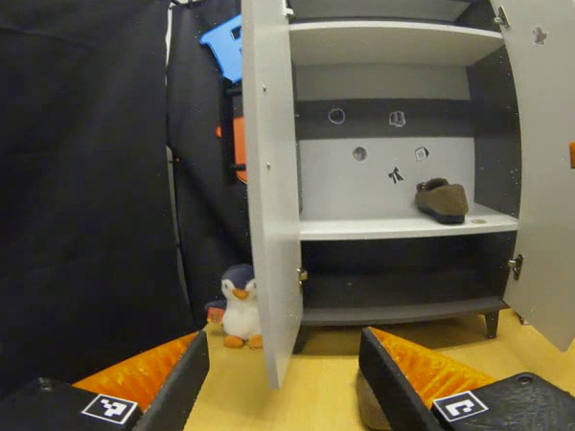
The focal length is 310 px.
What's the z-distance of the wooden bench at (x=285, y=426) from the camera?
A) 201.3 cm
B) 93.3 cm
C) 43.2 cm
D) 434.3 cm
C
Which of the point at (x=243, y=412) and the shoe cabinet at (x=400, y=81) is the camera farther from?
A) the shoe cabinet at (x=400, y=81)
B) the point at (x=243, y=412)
A
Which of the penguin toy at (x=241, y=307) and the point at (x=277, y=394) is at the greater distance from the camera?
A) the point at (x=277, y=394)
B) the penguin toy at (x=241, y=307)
B
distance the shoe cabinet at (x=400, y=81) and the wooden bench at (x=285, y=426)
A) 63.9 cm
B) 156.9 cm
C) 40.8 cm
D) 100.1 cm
D
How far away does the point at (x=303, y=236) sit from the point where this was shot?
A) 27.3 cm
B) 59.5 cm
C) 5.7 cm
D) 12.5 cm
B
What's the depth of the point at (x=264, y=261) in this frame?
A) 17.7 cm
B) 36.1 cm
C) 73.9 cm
B
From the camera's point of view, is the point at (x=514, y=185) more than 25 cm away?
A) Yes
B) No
A
